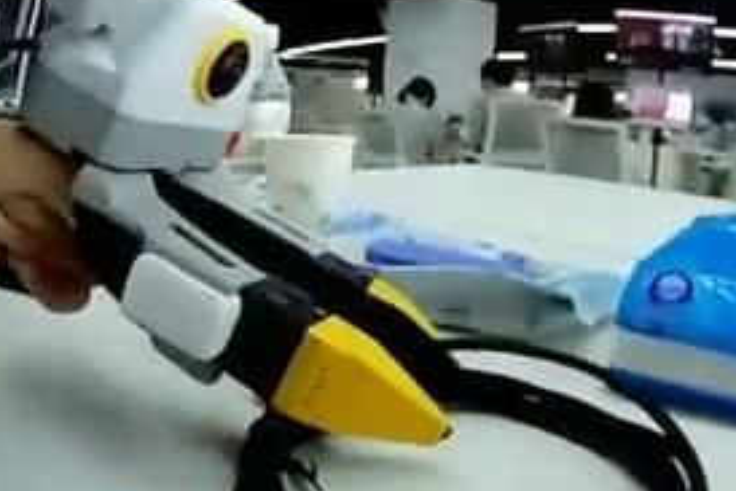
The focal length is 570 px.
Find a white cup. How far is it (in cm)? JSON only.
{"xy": [307, 167], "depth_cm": 39.5}
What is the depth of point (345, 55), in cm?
524.8
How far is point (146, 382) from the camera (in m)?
0.202
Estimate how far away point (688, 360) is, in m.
0.198
